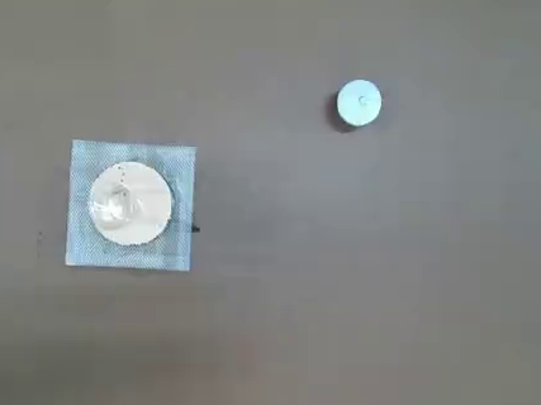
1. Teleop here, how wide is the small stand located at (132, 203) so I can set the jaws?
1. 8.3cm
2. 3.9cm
1.
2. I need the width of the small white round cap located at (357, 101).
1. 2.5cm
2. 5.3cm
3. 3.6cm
2.
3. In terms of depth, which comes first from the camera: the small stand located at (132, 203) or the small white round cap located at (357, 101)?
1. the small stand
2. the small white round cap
1.
